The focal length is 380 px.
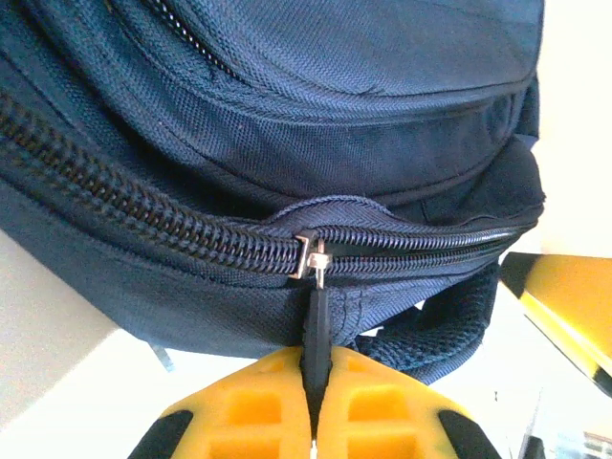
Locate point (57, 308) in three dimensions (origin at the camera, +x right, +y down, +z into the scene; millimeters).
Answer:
(-60, 19, 92)

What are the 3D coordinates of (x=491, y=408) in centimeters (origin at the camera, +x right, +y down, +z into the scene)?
(15.6, 14.7, 31.1)

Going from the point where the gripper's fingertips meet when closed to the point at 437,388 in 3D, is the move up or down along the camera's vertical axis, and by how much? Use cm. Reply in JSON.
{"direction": "down", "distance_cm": 6.5}

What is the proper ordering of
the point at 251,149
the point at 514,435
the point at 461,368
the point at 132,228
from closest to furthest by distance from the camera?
the point at 132,228
the point at 251,149
the point at 461,368
the point at 514,435

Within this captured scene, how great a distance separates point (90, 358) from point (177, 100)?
6.9cm

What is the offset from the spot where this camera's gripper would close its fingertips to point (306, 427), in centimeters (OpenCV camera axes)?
(-0.1, -0.3, -3.5)

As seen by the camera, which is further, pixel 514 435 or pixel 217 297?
pixel 514 435

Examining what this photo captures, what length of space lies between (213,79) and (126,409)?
91mm

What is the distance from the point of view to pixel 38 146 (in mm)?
67

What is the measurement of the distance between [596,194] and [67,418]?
1.708ft

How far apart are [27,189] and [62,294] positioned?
0.106 feet

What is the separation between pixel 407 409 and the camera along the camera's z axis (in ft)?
0.21

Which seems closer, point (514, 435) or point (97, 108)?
point (97, 108)

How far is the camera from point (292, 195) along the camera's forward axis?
116mm

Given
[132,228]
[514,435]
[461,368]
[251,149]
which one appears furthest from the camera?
[514,435]

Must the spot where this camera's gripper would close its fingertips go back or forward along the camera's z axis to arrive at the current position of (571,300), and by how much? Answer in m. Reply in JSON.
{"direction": "forward", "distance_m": 0.027}

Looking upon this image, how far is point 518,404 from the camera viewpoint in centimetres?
36.6

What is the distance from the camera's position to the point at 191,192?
102 millimetres

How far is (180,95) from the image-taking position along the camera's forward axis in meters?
0.09

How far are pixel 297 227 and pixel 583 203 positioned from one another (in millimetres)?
473

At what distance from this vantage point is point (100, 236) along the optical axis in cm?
8.0

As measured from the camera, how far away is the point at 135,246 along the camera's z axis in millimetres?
81

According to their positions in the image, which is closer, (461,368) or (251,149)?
(251,149)

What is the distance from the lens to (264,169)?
110 millimetres

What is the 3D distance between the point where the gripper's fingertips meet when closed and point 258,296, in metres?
0.02

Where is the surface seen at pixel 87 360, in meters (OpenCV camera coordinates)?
(-0.056, 0.033, 0.096)

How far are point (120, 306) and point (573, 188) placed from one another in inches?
19.49
